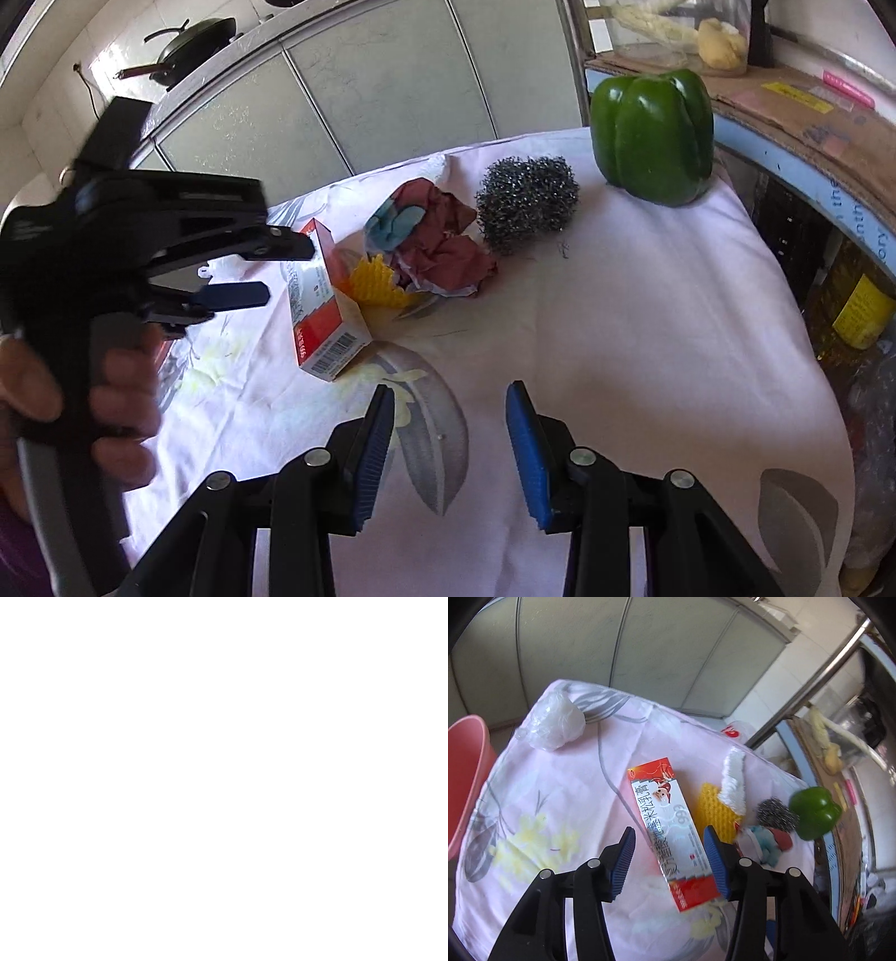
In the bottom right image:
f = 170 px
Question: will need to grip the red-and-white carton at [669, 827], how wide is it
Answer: 0.039 meters

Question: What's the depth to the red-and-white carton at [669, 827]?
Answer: 0.139 meters

